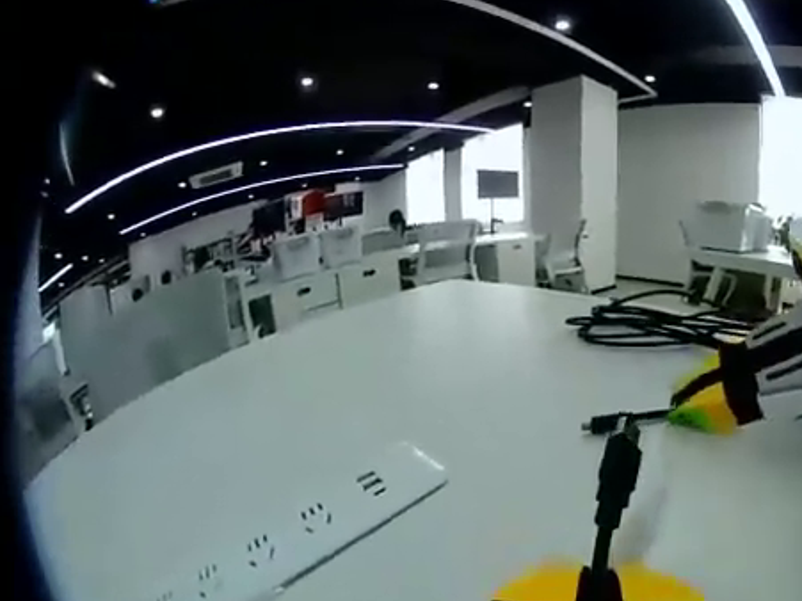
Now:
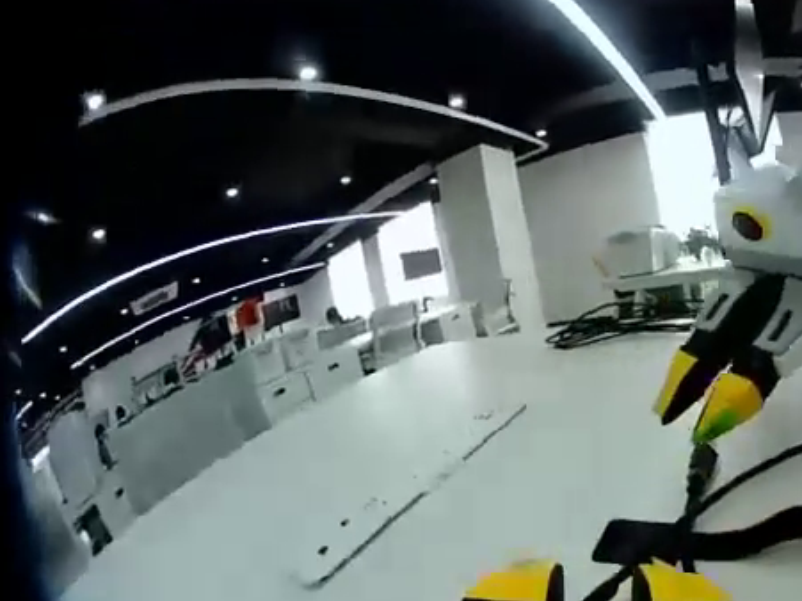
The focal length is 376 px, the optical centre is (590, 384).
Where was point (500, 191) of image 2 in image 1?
[596, 128]
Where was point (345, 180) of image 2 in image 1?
[433, 86]
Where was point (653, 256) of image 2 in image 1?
[743, 235]
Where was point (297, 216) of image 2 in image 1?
[378, 113]
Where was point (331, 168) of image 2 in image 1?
[420, 71]
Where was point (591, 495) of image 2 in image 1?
out of view
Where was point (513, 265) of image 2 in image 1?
[593, 207]
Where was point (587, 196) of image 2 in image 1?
[687, 155]
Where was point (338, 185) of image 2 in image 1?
[426, 90]
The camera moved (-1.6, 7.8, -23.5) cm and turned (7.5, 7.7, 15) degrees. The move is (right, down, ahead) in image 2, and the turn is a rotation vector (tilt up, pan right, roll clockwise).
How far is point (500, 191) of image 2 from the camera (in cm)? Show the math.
In image 1: (596, 128)
Lens distortion: too large to triangulate
Depth by eye ≈ 381.1 cm
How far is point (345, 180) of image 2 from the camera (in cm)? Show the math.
In image 1: (433, 86)
Lens distortion: too large to triangulate
Depth by eye ≈ 331.2 cm
